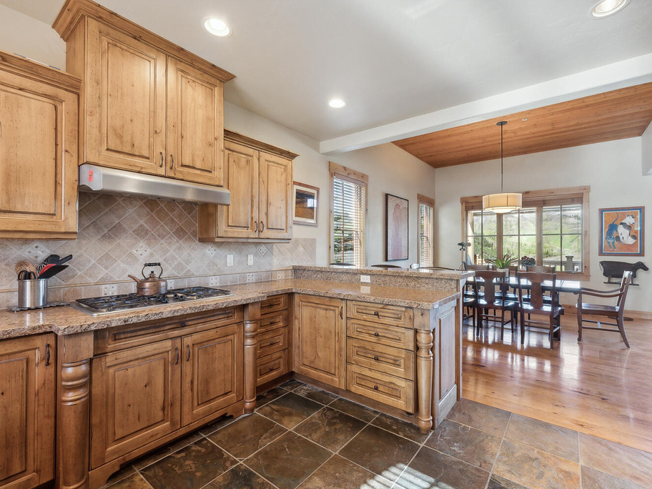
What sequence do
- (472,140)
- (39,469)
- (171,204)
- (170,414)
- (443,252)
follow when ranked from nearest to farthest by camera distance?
(39,469), (170,414), (171,204), (472,140), (443,252)

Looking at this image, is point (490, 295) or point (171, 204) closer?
point (171, 204)

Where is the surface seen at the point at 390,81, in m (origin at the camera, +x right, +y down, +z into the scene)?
(0.56, -1.40, 2.65)

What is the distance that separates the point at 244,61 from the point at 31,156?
1.51 m

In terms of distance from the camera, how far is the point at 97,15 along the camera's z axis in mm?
1905

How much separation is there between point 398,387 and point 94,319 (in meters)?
1.91

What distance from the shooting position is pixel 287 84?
2739 millimetres

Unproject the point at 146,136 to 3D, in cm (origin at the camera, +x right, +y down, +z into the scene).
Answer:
(-121, -73, 213)

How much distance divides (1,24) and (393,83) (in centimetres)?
264

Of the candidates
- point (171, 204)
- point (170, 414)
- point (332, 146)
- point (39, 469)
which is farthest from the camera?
point (332, 146)

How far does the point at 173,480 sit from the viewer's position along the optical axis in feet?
5.72

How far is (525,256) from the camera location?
632 centimetres

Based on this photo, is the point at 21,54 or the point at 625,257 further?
the point at 625,257

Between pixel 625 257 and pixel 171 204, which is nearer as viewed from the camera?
pixel 171 204

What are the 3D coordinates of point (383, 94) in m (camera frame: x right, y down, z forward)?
(0.54, -1.40, 2.87)

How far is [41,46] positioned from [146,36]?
64 centimetres

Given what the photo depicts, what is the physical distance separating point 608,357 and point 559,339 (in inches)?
24.9

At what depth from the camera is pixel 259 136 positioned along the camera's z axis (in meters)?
3.44

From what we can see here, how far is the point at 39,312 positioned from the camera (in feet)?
5.95

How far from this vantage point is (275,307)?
280 cm

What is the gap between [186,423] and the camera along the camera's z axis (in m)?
2.05

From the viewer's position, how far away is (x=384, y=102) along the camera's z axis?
305cm

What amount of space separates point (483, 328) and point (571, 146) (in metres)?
4.00
